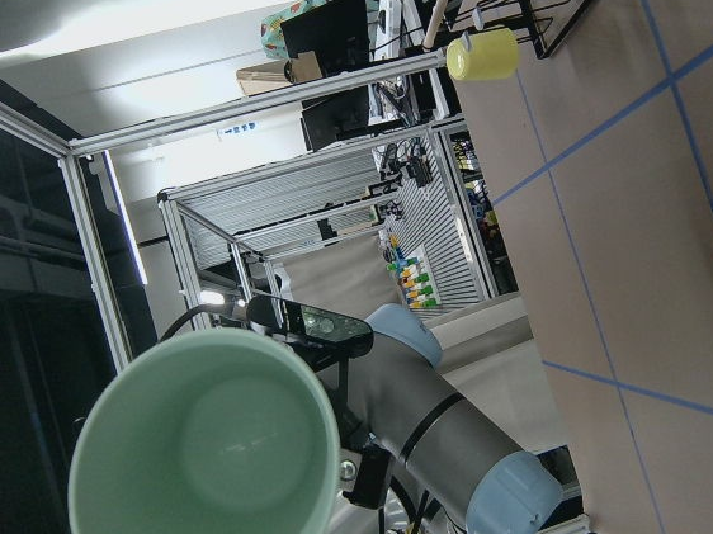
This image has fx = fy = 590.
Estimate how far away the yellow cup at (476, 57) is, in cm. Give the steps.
Real size ≈ 10.3 cm
Opposite edges: (446, 64), (517, 50)
Size in pixels = √((517 - 446)² + (64 - 50)²) = 72 px
Depth = focal length × real size / size in pixels = 590 × 10.3 / 72 = 84.4 cm
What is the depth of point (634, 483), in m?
1.081
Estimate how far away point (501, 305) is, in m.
1.921
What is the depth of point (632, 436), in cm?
103.0
